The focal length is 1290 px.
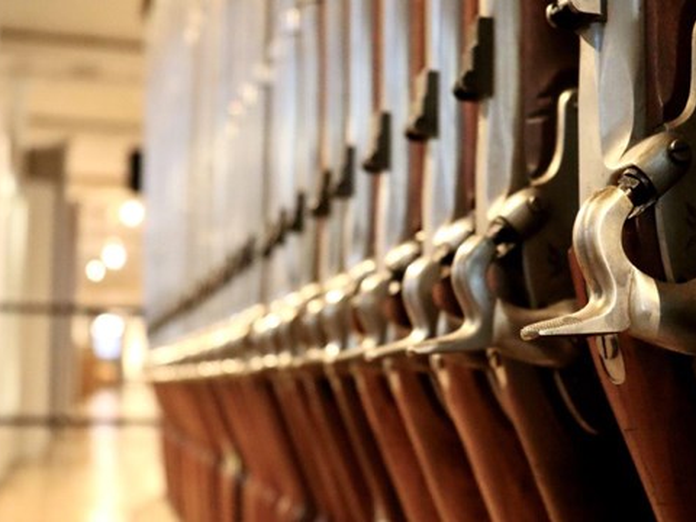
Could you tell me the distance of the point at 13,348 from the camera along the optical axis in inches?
222

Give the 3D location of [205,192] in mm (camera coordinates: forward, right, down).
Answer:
(2621, -290, -140)

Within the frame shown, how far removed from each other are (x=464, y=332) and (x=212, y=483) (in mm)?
1757

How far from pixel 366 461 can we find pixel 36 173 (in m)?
5.72

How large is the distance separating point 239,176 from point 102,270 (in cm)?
1118

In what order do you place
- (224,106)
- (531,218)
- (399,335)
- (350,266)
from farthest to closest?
(224,106), (350,266), (399,335), (531,218)

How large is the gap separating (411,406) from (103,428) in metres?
6.39

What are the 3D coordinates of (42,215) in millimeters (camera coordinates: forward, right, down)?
(6451, -1528, -229)

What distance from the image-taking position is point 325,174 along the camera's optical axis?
49.4 inches

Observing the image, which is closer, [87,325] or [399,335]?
[399,335]

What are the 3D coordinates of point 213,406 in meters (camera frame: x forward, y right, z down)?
(2.21, -0.23, 0.25)

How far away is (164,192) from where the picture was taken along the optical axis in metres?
3.63

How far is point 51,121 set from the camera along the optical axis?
6724 millimetres

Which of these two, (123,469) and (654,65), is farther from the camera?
(123,469)

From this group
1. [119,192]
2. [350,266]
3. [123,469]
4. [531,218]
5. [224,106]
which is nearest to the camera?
[531,218]

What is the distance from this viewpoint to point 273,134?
1.69 m

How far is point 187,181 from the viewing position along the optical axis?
9.80 feet

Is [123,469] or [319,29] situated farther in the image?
[123,469]

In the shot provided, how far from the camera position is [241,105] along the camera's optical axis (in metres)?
2.05

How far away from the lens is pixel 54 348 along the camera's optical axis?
6658mm

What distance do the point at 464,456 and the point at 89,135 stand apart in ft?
21.1

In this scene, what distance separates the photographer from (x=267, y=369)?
55.0 inches

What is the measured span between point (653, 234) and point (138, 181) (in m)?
5.95
